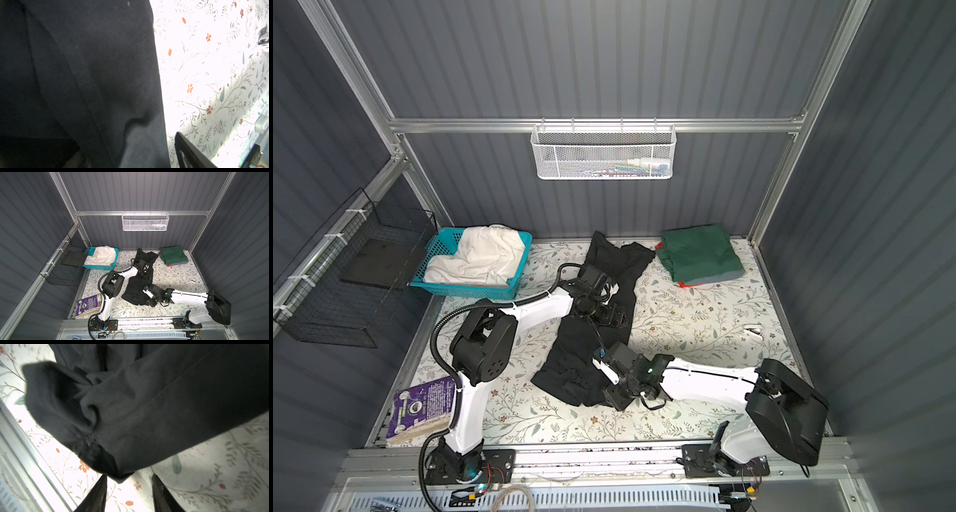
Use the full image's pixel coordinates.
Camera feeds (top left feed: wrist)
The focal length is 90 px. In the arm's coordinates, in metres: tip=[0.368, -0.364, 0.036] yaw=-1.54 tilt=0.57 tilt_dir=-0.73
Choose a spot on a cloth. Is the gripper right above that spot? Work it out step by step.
Cloth: at (94, 73)
Going straight down, the gripper lands at: (126, 127)
Offset right in the image ≈ -0.034 m
Offset up in the image ≈ 0.060 m
Image right, in the arm's axes = (cos(yaw), sin(yaw)) = (cos(-1.54), sin(-1.54)) = (0.031, -1.000)
Image up, in the arm's axes = (-sin(yaw), cos(yaw)) = (1.000, 0.031)
Move = offset right * image right + offset up * image up = -0.034 * (0.031, -1.000) + 0.060 * (1.000, 0.031) = (0.059, 0.036) m
Goal = tip + move = (0.368, -0.364) + (0.059, 0.036) = (0.427, -0.328) m
Distance to move = sqrt(0.059^2 + 0.036^2) = 0.069 m
Lined up (within 0.02 m)? 0.069 >= 0.02, so no
